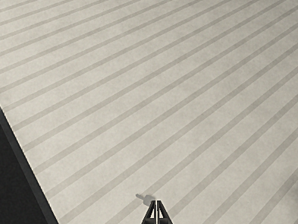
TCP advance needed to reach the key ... 15.6 cm
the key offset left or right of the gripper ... left: 1.7 cm
